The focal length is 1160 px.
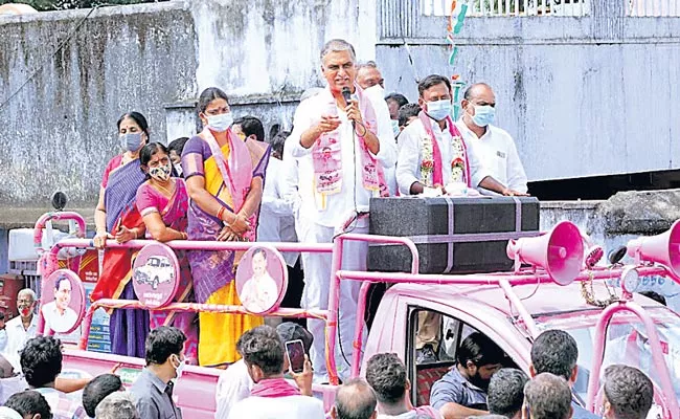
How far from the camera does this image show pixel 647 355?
17.0 ft

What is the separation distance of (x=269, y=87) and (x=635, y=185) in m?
5.46

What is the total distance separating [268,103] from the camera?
10.6 metres

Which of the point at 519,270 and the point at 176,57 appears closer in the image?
the point at 519,270

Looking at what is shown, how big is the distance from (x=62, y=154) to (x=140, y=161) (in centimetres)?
650

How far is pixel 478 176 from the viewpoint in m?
6.96

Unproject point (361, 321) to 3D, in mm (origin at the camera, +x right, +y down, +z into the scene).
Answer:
(102, 528, 5508)

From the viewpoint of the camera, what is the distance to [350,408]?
4.23 metres

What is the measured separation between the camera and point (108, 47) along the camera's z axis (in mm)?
12414

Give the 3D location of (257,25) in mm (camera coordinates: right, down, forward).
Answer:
(-756, -1691, 10695)

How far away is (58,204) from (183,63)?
2.79m

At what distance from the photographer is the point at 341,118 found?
20.4 ft

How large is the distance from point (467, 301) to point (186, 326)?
186 centimetres

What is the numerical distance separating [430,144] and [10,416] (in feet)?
10.3

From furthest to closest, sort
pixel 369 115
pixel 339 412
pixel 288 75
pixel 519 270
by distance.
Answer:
pixel 288 75 → pixel 369 115 → pixel 519 270 → pixel 339 412

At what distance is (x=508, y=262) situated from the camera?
19.5 feet

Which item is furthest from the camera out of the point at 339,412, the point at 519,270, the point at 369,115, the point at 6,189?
the point at 6,189

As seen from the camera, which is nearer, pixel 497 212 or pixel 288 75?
pixel 497 212

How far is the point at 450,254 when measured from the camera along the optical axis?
5.65m

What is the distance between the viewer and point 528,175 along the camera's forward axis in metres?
11.4

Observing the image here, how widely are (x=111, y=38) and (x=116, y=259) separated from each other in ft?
20.5

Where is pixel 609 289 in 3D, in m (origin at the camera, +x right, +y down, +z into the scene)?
(1.26, 0.37, 5.43)

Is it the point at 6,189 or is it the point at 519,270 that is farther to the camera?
the point at 6,189
